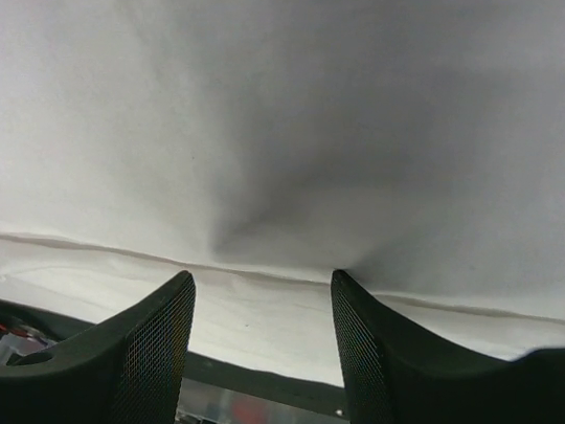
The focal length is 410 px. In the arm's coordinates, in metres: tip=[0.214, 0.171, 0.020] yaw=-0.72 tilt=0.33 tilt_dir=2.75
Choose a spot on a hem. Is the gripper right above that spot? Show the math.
Hem: pixel (253, 270)
Going straight down, the gripper lands at: (266, 262)
Gap right in the image: about -0.006 m
Gap up in the image: about -0.010 m
Image right, in the arm's axes = (cos(yaw), sin(yaw)) = (cos(-0.72), sin(-0.72)) = (0.752, -0.659)
Image up, in the arm's axes = (-sin(yaw), cos(yaw)) = (0.659, 0.752)
Move = gap right * image right + gap up * image up = -0.006 * (0.752, -0.659) + (-0.010) * (0.659, 0.752) = (-0.011, -0.004) m
New position = tip + move = (0.214, 0.171) + (-0.011, -0.004) = (0.203, 0.167) m
Distance to move = sqrt((-0.011)^2 + (-0.004)^2) = 0.012 m
Lined up (within 0.02 m)? 0.012 < 0.02, so yes
